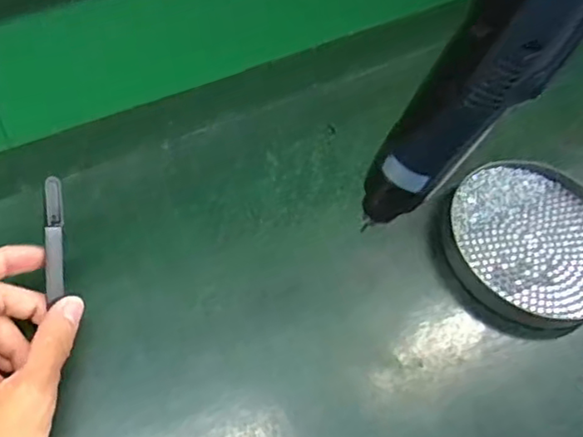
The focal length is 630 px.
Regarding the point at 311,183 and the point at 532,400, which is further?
the point at 311,183

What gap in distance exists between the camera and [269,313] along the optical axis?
40.6 cm

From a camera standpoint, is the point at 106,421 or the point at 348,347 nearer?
the point at 106,421

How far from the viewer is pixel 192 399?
14.37 inches

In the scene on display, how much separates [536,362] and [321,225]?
154 mm

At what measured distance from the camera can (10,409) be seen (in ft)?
0.923

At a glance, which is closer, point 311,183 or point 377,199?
point 377,199

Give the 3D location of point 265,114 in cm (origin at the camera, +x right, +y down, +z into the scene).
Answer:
(-2.1, -7.8, 47.3)

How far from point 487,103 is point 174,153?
246mm

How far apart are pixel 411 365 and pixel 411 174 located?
0.501ft

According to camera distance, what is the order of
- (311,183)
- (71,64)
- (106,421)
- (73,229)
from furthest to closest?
(71,64) > (311,183) > (73,229) > (106,421)

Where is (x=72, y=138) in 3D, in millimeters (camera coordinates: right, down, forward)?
(-155, -57, 428)

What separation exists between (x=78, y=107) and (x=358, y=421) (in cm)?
46.6

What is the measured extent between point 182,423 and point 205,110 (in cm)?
22.3

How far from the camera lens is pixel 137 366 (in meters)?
0.363

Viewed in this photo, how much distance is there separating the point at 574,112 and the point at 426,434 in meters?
0.237

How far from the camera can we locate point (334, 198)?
458 millimetres

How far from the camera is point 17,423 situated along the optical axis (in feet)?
0.922

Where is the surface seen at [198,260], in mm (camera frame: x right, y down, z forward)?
(-62, 27, 410)

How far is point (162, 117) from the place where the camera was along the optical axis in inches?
17.87

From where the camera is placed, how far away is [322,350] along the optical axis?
0.403 metres

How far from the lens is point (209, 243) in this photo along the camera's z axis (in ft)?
1.367

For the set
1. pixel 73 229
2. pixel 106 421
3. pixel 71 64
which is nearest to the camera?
pixel 106 421
